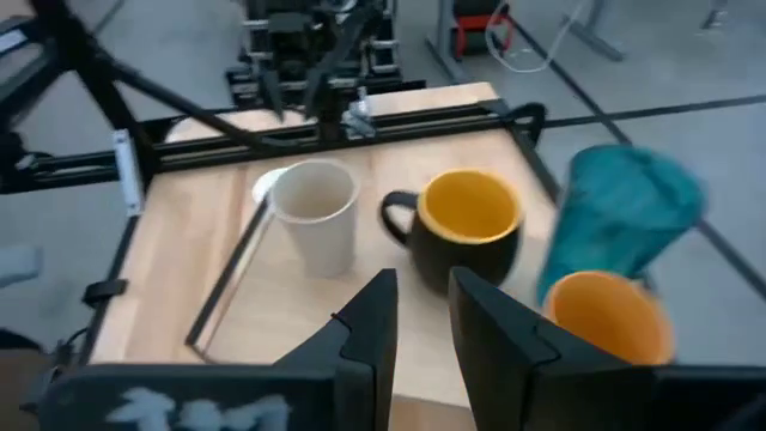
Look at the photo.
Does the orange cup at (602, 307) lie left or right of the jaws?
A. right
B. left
A.
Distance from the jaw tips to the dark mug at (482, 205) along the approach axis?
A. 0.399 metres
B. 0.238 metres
B.
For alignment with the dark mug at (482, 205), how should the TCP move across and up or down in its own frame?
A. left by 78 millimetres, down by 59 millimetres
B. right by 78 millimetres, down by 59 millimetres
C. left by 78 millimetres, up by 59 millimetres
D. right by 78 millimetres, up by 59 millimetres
B.
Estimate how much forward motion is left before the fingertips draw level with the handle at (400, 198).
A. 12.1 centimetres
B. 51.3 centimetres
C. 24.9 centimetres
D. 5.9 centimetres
C.
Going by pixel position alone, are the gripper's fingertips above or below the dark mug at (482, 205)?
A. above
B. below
B.
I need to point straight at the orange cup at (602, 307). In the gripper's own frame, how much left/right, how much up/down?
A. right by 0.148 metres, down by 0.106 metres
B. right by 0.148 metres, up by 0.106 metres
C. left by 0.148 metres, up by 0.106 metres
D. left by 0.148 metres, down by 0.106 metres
A.
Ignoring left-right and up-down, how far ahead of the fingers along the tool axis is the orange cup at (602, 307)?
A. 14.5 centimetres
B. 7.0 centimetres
A.
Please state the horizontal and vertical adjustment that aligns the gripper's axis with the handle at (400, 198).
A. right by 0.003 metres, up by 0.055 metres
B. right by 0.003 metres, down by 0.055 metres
B.
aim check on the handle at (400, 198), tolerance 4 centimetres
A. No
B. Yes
A.
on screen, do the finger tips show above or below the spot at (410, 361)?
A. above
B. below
A.
